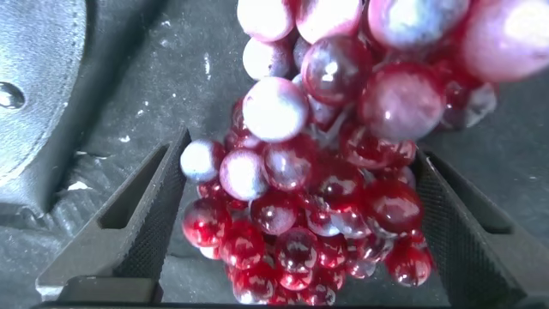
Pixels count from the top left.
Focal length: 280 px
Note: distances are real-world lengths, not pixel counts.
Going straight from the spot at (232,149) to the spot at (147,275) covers 2 inches.
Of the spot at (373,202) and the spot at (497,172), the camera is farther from the spot at (497,172).
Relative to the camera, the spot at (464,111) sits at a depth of 3 inches.
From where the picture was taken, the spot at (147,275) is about 3 inches away.
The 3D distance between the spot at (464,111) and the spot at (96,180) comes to 7 inches.
